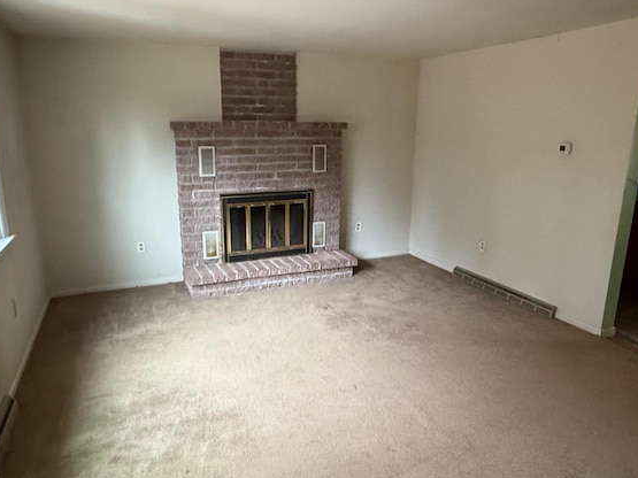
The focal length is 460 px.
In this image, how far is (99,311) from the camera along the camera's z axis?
3771mm

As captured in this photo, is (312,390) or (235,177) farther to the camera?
(235,177)

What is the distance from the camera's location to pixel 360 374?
2890 millimetres

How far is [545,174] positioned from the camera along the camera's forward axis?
3820 millimetres

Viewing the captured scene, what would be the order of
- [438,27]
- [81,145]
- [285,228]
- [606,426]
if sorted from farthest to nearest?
[285,228], [81,145], [438,27], [606,426]

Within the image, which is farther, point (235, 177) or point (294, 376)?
point (235, 177)

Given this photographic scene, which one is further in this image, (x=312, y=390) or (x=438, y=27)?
(x=438, y=27)

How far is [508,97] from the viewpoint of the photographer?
408 cm

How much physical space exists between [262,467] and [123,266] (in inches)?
113

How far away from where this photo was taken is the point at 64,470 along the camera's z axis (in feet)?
6.57

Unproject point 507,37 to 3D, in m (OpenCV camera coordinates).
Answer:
(1.50, -1.61, 3.74)

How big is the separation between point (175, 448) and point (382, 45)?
3578 mm

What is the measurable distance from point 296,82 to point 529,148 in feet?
7.42

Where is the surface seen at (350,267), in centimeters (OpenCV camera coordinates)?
(31, 29, 472)

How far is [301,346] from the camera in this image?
10.6 feet

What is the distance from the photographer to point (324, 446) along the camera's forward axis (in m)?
2.23

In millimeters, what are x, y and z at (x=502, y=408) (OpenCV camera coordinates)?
(1007, 931, 2561)

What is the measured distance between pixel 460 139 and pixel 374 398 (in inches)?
119

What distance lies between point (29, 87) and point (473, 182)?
13.4ft

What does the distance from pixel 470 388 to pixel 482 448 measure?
1.76 feet

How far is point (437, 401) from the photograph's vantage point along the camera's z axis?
262cm

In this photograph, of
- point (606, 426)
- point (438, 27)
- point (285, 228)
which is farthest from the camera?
point (285, 228)

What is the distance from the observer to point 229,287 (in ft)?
13.9
